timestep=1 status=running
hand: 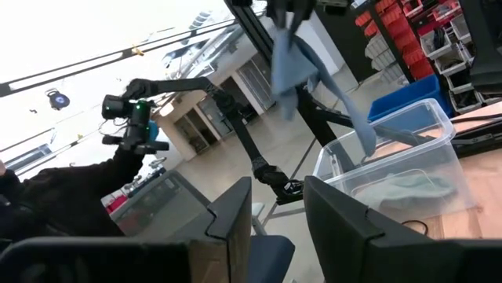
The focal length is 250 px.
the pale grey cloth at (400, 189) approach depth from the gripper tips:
29.6 centimeters
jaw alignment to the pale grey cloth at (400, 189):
right: 25.4 centimeters, then down: 17.8 centimeters
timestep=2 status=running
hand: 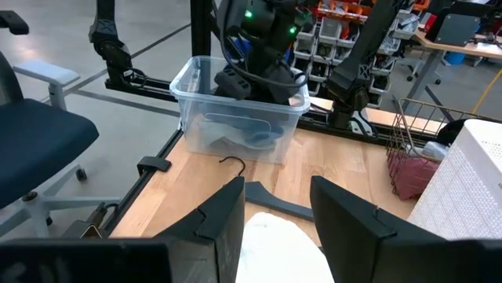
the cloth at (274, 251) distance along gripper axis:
11.3 centimeters
